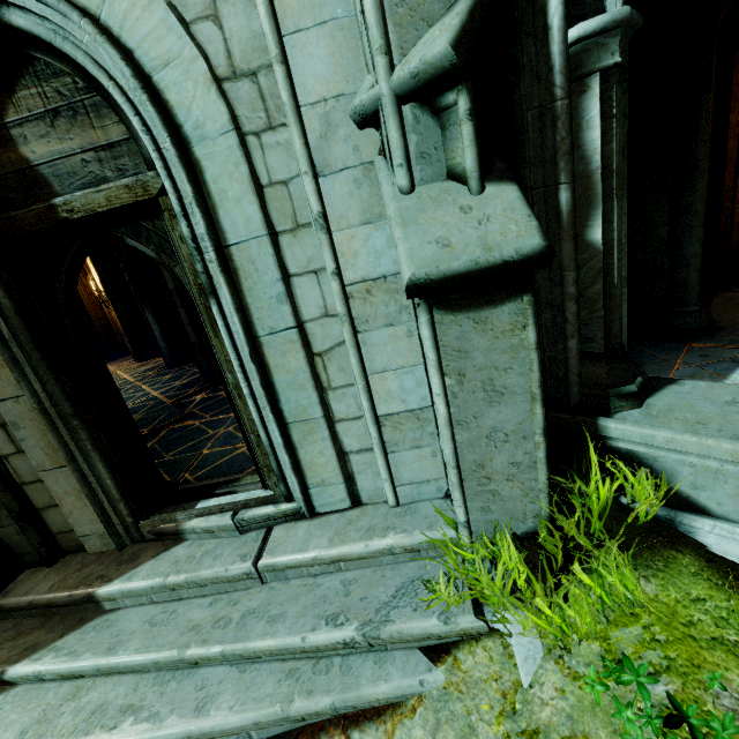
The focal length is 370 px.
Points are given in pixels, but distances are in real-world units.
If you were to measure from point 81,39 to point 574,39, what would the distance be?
2.71 m

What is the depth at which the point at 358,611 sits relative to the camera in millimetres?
2502

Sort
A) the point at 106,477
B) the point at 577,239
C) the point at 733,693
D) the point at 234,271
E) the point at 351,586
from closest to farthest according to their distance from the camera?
the point at 733,693, the point at 577,239, the point at 234,271, the point at 351,586, the point at 106,477

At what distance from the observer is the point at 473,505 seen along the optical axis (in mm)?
2328

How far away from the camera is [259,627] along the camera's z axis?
2570 millimetres

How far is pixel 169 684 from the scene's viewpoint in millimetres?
2492

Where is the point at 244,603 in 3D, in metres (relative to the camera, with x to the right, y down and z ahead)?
(-0.95, 1.77, 2.80)

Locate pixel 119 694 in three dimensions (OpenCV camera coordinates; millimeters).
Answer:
(-1694, 2203, 2504)

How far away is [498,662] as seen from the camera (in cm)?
214

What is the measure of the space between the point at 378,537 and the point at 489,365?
1665mm

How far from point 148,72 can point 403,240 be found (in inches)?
73.6

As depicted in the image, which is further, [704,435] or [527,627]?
[704,435]

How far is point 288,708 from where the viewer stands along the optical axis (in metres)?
2.21

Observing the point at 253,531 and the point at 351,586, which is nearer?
the point at 351,586

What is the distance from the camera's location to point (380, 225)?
239 centimetres

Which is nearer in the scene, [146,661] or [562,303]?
[562,303]

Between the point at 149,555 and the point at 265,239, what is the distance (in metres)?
2.92

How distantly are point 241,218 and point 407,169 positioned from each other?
3.78ft

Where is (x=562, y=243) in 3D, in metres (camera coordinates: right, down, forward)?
(1.17, -0.77, 2.24)

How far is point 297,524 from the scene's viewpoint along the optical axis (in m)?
3.21

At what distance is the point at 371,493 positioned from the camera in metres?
3.20

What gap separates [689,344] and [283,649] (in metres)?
5.05

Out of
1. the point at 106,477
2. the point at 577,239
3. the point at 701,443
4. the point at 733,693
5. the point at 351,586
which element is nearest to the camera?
the point at 733,693
